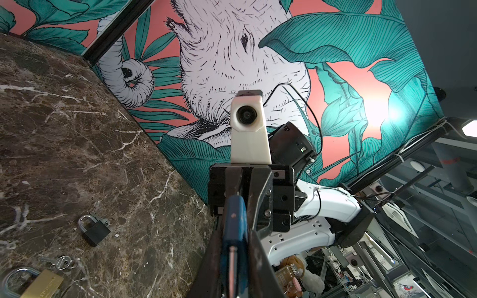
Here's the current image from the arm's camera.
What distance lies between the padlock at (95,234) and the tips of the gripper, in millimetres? 311 mm.
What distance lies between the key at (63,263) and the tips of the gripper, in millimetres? 299 mm.
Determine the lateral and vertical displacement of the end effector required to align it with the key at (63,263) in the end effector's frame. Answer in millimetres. Left 239 mm and down 161 mm.
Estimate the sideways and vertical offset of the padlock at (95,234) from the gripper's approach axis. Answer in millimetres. Left 230 mm and down 166 mm.
